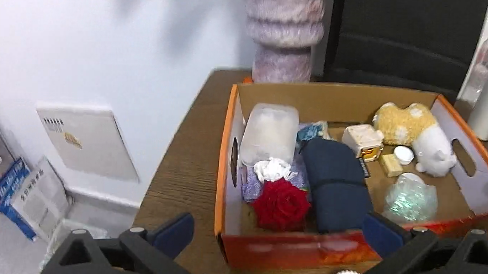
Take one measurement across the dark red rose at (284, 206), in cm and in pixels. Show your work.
Physical size ≈ 5.1 cm
Opposite edges: (256, 198), (306, 212)
Size in the image = √((306 − 256)² + (212 − 198)²) = 52 px
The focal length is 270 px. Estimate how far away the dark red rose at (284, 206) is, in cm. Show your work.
Distance from the camera = focal length × physical size / size in the image = 270 × 5.1 / 52 = 26.5 cm
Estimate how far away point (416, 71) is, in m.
0.403
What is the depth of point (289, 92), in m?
0.359
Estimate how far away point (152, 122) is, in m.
0.682
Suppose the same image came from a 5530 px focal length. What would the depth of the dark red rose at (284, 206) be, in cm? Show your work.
Distance from the camera = focal length × physical size / size in the image = 5530 × 5.1 / 52 = 542.4 cm
